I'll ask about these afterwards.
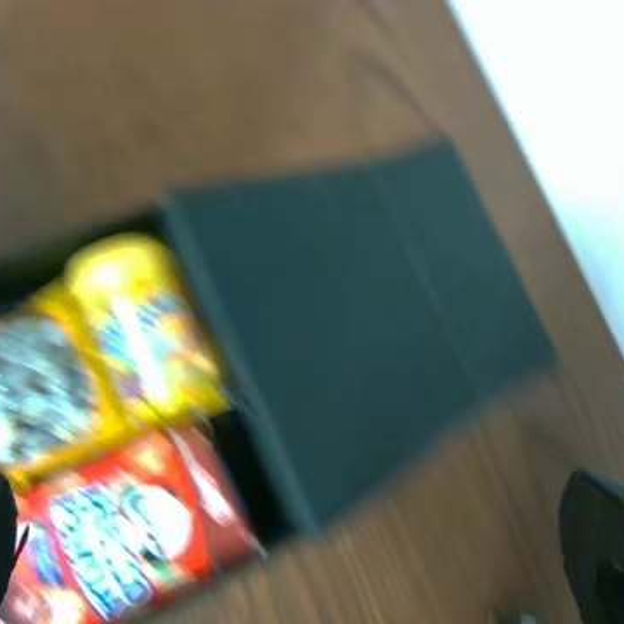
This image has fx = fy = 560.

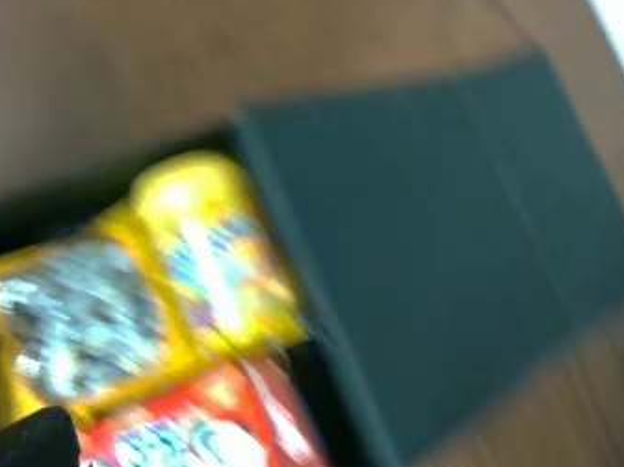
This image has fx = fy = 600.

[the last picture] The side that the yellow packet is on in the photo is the left.
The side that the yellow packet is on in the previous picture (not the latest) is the left.
